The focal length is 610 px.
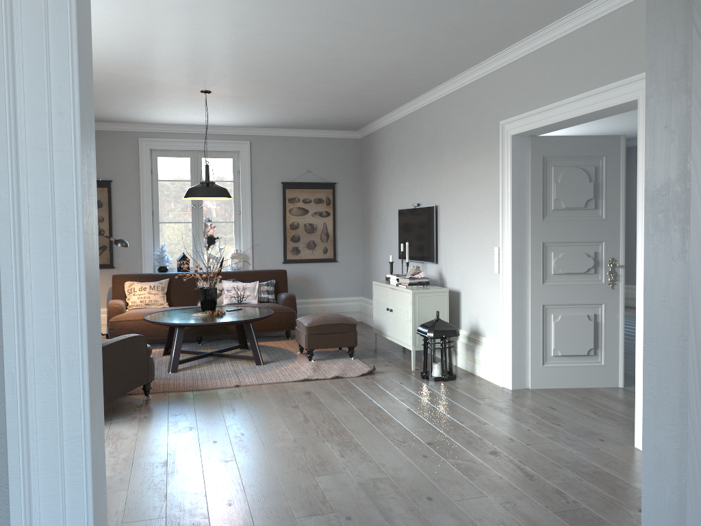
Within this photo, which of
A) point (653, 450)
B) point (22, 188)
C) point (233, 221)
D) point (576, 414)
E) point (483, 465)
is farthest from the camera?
point (233, 221)

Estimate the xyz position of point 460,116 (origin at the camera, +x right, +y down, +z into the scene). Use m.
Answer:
(1.04, -1.35, 5.75)

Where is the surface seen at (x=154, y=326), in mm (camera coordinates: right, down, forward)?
(-2192, 752, 6783)

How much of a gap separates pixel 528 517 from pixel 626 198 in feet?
28.0

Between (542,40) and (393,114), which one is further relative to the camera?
(393,114)

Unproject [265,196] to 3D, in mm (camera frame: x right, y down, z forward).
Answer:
(-1173, -862, 8422)

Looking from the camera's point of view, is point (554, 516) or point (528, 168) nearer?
point (554, 516)

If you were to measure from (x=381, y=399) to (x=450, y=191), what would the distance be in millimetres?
2290

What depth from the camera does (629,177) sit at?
33.1ft

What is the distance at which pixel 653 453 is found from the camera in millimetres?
1728

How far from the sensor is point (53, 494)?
1.11m

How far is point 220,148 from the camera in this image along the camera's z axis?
26.9 ft

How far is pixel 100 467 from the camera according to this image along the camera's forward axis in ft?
4.16

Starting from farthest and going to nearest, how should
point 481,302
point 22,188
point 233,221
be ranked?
point 233,221, point 481,302, point 22,188

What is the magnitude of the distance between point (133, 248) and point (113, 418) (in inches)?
157

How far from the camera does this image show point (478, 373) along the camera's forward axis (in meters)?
5.46

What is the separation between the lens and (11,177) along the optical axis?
1054mm

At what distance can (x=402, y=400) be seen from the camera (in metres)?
4.71

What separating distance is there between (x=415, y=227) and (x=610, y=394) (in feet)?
9.09

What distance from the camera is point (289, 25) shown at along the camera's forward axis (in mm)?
4193

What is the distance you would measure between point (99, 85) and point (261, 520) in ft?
15.1

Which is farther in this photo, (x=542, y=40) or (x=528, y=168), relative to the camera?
(x=528, y=168)

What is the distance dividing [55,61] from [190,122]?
7.08 metres
